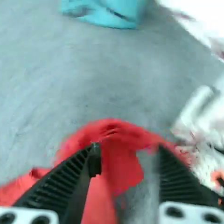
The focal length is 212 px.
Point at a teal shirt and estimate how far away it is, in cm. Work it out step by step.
Location: (104, 11)
Endpoints: (64, 14), (140, 14)
Apparent span = 140 - 64 = 76 px
Actual span ≈ 14.3 cm
Depth = focal length × actual span / apparent span = 212 × 14.3 / 76 = 39.9 cm
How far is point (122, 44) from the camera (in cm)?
37.3
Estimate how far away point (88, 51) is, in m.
0.373
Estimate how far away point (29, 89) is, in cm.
35.9
